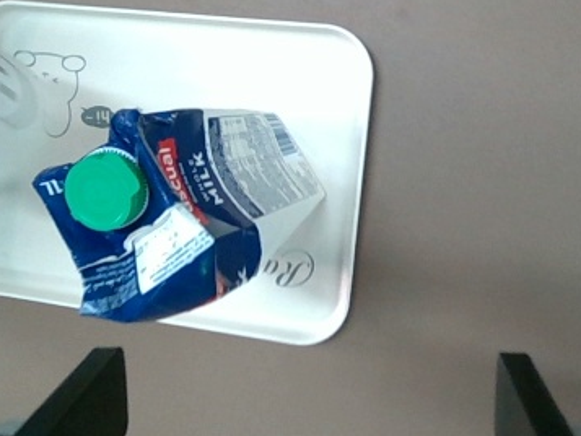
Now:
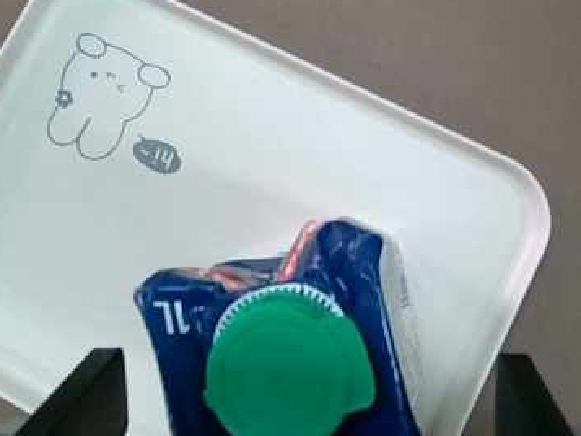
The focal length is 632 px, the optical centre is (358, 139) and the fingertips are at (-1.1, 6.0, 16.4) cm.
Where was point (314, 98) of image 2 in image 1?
[183, 33]
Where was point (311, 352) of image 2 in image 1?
[106, 176]
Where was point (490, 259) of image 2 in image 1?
[342, 100]
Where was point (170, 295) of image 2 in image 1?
[48, 177]
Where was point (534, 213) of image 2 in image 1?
[360, 56]
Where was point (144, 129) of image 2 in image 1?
[82, 102]
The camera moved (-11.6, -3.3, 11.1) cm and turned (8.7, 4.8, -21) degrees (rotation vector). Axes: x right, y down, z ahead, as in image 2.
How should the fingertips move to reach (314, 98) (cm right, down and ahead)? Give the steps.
In image 1: (183, 33)
Lens distortion: small
With the camera's turn undone = (183, 33) rotated by (-8.7, -4.8, 21) degrees = (163, 61)
Disparity in x = 163 - 314 = -151 px
Pixels from centre = 163 - 358 = -195 px
Depth = (focal length * move right - pixels from centre * move ahead) / disparity = (632 * (-11.6) - (-195) * 11.1) / (-151) = (-7331.2 - (-2164.5)) / (-151) = -5166.7 / (-151) = 34.2 cm
Right of the camera = (x - centre x) * depth / focal length = (314 - 358) * 34.2 / 632 = -2.4 cm
Down from the camera = (y - centre y) * depth / focal length = (98 - 139) * 34.2 / 632 = -2.2 cm
From the fingertips = (right, down, depth) - fingertips = (-2.4, -2.2, 34.2) - (-1.1, 6.0, 16.4) = (-1.3, -8.2, 17.8) cm
Is that point where the fingertips would close? no
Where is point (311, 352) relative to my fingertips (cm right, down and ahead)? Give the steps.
In image 1: (106, 176)
Lens distortion: small
With the camera's turn undone = (106, 176) rotated by (-8.7, -4.8, 21) degrees = (27, 167)
Disparity in x = 27 - 311 = -284 px
Pixels from centre = 27 - 358 = -331 px
Depth = (focal length * move right - pixels from centre * move ahead) / disparity = (632 * (-11.6) - (-331) * 11.1) / (-284) = (-7331.2 - (-3674.1)) / (-284) = -3657.1 / (-284) = 12.9 cm
Right of the camera = (x - centre x) * depth / focal length = (311 - 358) * 12.9 / 632 = -1.0 cm
Down from the camera = (y - centre y) * depth / focal length = (352 - 139) * 12.9 / 632 = 4.3 cm
From the fingertips = (right, down, depth) - fingertips = (-1.0, 4.3, 12.9) - (-1.1, 6.0, 16.4) = (0.1, -1.7, -3.5) cm
Is that point where the fingertips would close? no
